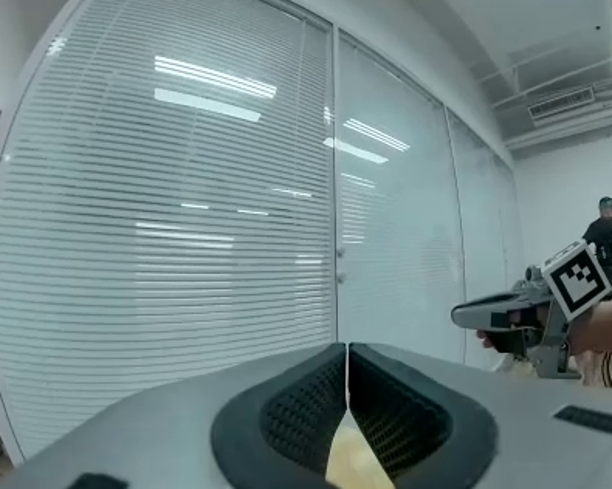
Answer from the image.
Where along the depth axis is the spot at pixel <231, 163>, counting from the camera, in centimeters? 74.9 cm or so.
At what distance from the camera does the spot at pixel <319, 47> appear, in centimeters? Depth: 96.0 cm.
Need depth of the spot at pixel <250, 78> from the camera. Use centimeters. Around 78.9 cm.
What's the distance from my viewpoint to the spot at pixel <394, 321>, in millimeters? It's about 1039 mm away.
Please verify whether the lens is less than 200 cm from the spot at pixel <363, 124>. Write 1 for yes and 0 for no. 1
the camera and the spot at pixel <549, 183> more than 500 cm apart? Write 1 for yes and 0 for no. 0
